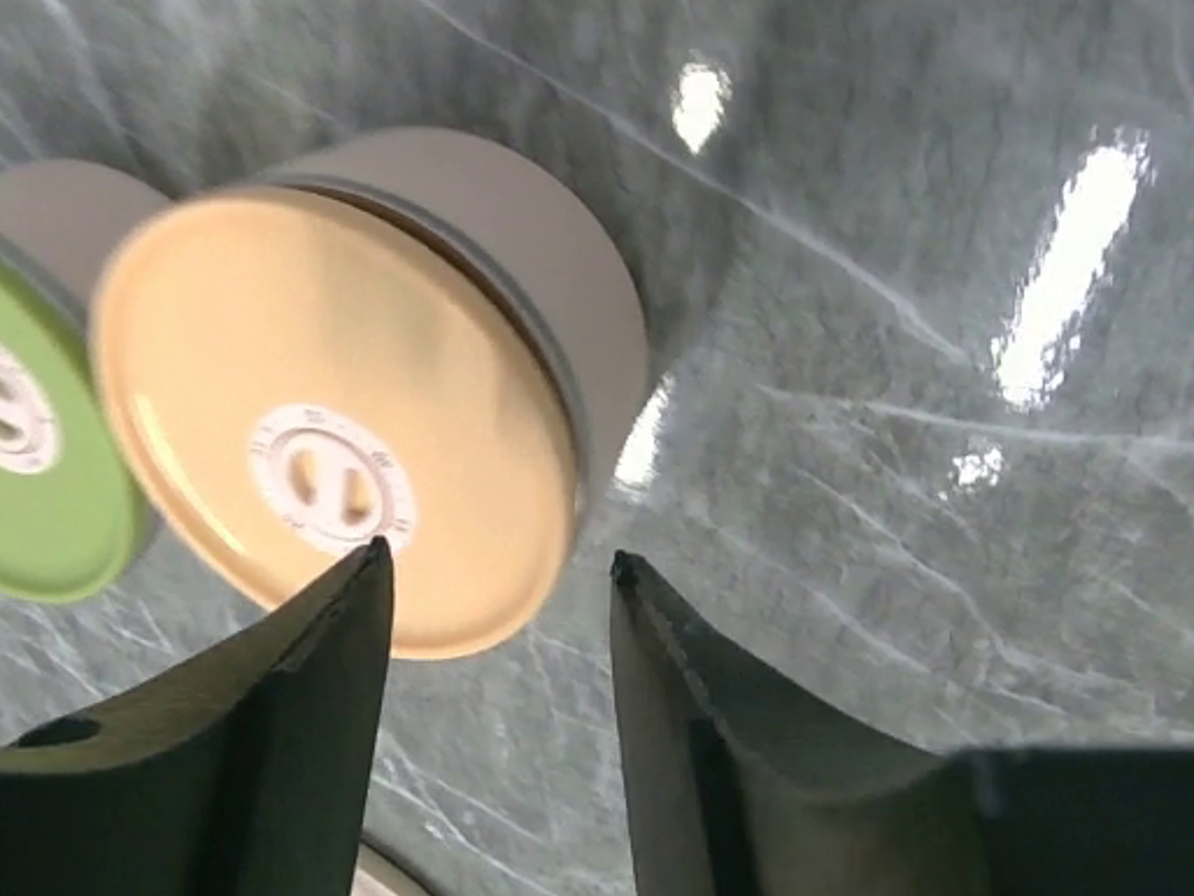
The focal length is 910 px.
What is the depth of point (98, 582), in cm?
25.0
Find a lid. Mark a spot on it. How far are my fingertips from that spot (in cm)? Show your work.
Where the fingertips would meet: pixel (500, 568), depth: about 14.9 cm
Lid: pixel (315, 389), depth: about 19.1 cm
Forward = object depth - fingertip depth = 19.1 - 14.9 = 4.2 cm
Right of the fingertips: about -4.0 cm
Down from the fingertips: about -3.2 cm
Total distance = sqrt(forward^2 + right^2 + down^2) = sqrt(4.2^2 + (-4.0)^2 + (-3.2)^2) = 6.6 cm
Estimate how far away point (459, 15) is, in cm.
21.3
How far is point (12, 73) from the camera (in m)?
0.26
